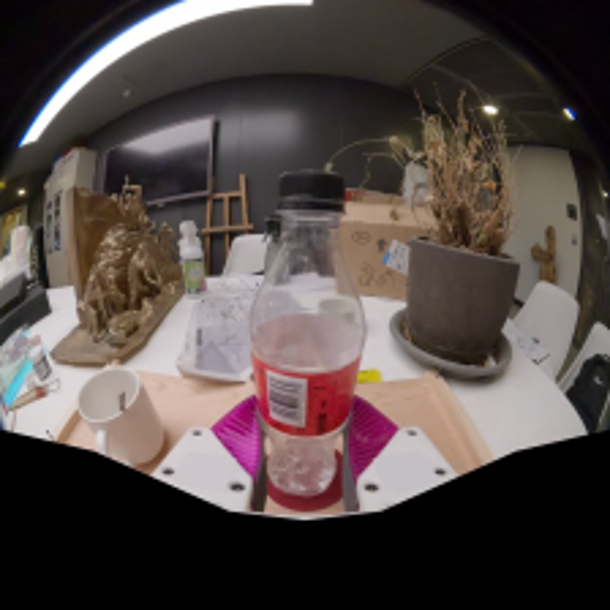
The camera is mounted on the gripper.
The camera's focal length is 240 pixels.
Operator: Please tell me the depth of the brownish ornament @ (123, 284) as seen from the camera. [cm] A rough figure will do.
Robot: Looks like 44 centimetres.
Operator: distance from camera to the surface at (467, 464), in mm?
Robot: 168 millimetres from the camera.
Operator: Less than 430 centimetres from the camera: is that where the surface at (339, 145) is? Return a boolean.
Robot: true
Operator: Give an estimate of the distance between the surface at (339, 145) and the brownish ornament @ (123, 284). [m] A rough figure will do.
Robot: My estimate is 2.23 metres.
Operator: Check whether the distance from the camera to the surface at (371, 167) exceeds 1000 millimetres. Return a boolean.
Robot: true
